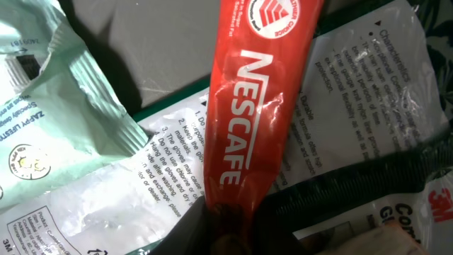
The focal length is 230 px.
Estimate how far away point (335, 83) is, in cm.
8.5
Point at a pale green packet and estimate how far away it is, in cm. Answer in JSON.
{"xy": [69, 131], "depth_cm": 7.6}
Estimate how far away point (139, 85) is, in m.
0.090
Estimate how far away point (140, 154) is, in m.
0.090
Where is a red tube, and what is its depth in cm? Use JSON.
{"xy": [266, 27], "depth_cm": 6.8}
